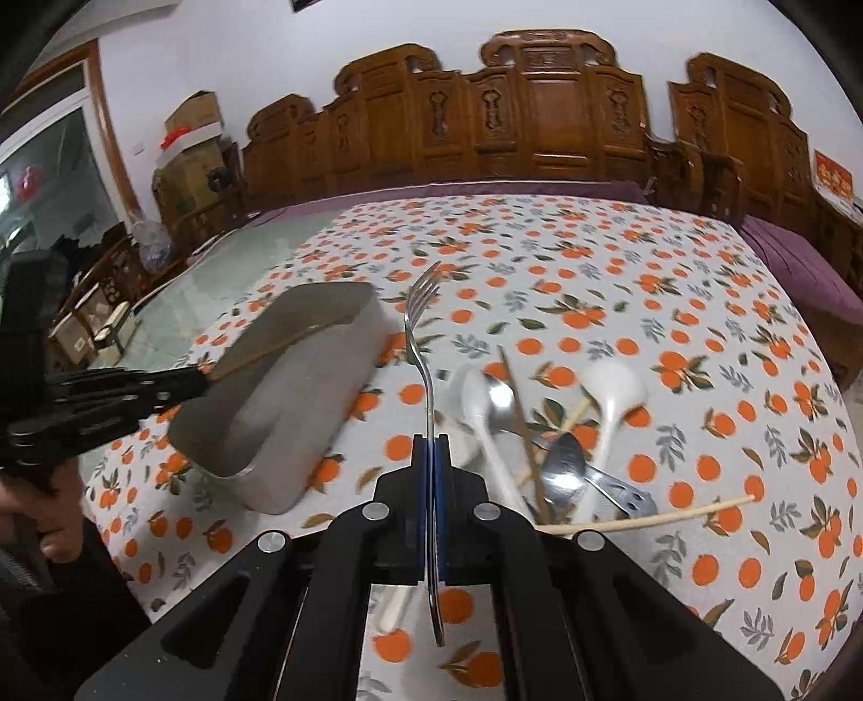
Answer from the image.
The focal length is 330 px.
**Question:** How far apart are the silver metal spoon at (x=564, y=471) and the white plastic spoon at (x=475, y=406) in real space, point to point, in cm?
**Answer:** 7.1

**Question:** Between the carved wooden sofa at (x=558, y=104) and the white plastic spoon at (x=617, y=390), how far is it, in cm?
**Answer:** 121.7

